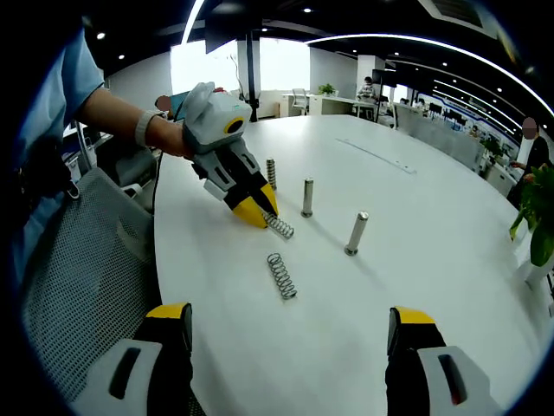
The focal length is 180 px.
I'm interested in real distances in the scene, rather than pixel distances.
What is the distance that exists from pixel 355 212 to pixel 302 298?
0.165m

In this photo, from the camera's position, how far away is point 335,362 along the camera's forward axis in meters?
0.122

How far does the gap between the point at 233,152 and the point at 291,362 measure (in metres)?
0.257

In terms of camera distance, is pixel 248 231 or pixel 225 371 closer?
pixel 225 371

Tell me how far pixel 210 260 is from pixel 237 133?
168 mm

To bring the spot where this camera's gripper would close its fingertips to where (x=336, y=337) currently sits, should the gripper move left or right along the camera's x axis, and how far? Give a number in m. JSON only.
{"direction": "right", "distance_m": 0.043}

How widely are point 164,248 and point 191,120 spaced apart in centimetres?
17.7

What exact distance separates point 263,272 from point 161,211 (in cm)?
23.5

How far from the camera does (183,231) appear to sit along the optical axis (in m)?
0.248

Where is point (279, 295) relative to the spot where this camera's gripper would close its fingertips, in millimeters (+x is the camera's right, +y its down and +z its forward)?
(-10, 16, 52)

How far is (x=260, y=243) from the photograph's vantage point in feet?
0.761

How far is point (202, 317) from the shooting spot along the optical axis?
0.507 ft

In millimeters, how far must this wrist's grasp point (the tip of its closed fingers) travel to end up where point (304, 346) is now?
54

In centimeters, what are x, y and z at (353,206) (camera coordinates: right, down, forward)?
(11.3, -2.2, 28.7)

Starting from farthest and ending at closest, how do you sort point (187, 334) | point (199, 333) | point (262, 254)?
1. point (262, 254)
2. point (199, 333)
3. point (187, 334)

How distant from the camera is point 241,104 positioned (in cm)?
18.1

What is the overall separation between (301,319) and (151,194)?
1351mm

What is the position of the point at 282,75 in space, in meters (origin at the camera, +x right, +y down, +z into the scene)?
(-0.058, -3.442, 3.384)

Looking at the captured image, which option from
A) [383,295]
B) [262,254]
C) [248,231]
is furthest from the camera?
[248,231]

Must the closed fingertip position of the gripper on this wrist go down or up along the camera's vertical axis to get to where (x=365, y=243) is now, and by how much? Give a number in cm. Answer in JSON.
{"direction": "up", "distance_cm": 3.1}

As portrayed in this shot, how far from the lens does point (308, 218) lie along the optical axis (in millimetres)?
265

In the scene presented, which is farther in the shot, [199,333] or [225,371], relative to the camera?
[199,333]

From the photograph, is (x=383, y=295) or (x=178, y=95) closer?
(x=383, y=295)

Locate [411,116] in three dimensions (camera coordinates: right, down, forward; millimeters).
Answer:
(753, -618, 769)

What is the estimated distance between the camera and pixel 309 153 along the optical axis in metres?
0.460

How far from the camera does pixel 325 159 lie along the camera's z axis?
0.430 metres

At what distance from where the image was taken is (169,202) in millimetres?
308
